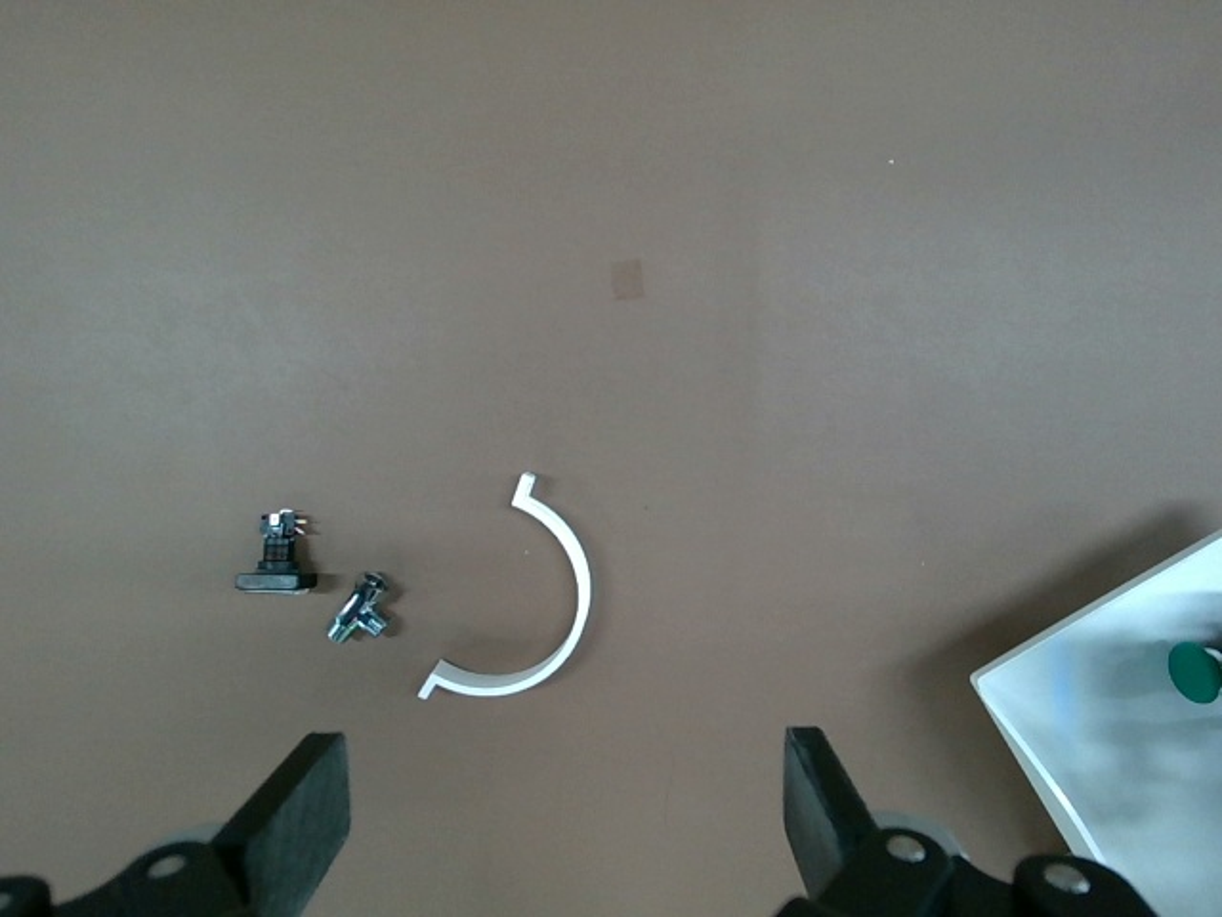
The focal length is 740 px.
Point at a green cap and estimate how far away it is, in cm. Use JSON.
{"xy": [1194, 669], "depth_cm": 49.0}
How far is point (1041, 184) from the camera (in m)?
0.545
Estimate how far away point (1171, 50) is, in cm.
53.4
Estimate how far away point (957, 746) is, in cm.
57.8
